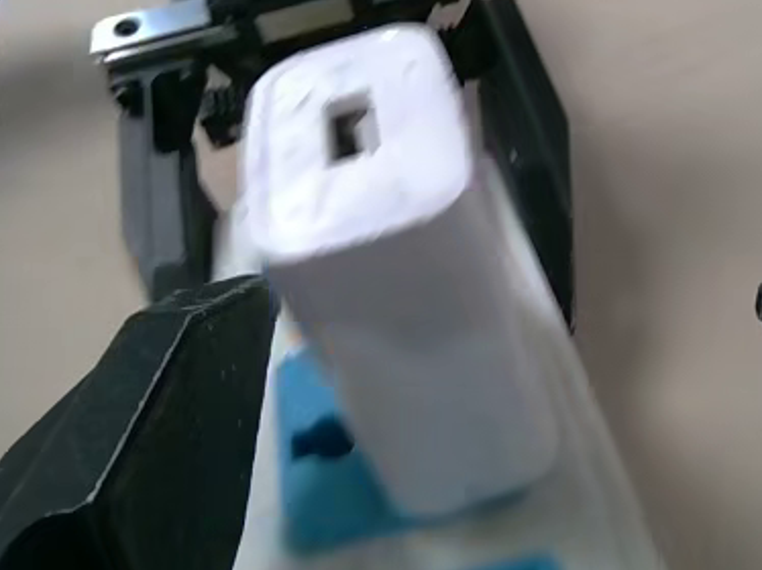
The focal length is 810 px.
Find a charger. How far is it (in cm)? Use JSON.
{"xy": [394, 265], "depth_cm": 9.4}
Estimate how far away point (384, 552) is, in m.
0.12
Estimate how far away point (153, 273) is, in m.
0.15
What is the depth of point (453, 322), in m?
0.10
